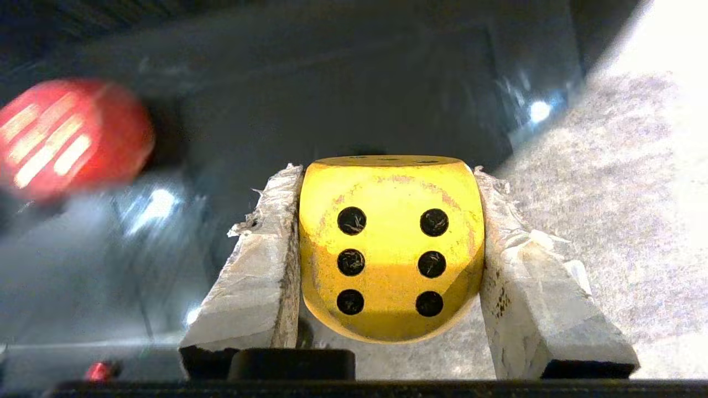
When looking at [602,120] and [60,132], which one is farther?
[602,120]

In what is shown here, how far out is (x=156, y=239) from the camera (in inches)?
9.70

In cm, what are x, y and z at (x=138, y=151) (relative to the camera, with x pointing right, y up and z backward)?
(-13.0, 3.0, -21.3)

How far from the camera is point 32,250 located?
9.76 inches

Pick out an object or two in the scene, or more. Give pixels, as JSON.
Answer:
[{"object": "yellow die", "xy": [390, 249]}]

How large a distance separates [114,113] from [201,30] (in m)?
0.083

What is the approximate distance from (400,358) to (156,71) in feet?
2.077

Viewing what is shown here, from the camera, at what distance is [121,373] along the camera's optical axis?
251 millimetres

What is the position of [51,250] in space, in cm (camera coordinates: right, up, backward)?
(-21.2, -3.4, -24.8)

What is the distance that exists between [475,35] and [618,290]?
67.1 centimetres

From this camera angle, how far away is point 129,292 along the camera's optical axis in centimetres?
24.8

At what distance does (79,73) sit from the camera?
24.4 centimetres

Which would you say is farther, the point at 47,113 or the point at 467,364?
the point at 467,364

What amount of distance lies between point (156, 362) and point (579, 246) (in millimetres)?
707

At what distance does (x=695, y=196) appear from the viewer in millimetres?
664

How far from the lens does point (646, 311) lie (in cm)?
67.4

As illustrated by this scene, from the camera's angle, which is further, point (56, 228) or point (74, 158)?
point (56, 228)

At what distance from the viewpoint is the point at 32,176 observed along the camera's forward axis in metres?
0.195
